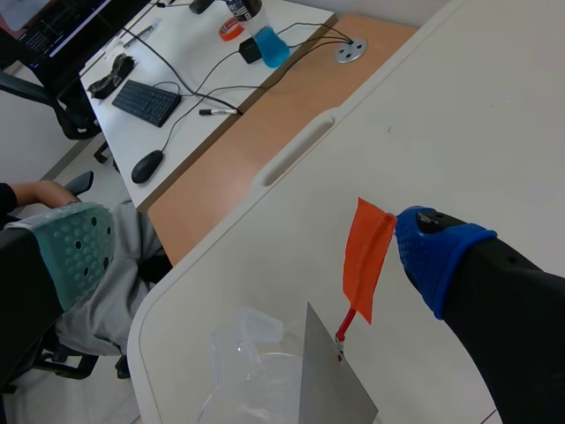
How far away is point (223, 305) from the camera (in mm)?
319

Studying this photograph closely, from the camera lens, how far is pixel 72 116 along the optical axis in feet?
7.07

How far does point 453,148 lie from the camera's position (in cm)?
28.6

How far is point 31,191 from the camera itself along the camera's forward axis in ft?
3.84

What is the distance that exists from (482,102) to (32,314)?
33.3cm

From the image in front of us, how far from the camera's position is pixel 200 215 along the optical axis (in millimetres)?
738

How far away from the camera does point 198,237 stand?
708mm

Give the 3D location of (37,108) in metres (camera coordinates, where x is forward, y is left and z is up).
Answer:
(2.642, 1.938, 0.791)

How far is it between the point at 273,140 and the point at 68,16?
0.78 metres

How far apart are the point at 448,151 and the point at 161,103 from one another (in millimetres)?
952

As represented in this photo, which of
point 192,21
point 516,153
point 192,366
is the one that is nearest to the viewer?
point 516,153

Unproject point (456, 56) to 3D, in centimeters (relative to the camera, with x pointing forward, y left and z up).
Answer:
(32.9, -16.3, 14.8)

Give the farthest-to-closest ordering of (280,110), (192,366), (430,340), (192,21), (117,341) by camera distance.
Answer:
(192,21), (117,341), (280,110), (192,366), (430,340)

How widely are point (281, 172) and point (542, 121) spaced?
0.23m

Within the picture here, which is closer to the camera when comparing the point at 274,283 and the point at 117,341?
the point at 274,283

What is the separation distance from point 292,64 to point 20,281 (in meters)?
0.86

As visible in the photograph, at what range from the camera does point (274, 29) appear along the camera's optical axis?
0.95 metres

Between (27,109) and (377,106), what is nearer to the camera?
(377,106)

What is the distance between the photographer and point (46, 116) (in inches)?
106.49

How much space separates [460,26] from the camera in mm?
345

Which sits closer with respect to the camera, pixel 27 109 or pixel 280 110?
pixel 280 110

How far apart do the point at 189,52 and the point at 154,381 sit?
3.635 feet

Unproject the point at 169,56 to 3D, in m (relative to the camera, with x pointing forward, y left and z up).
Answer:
(1.221, 0.418, 0.546)
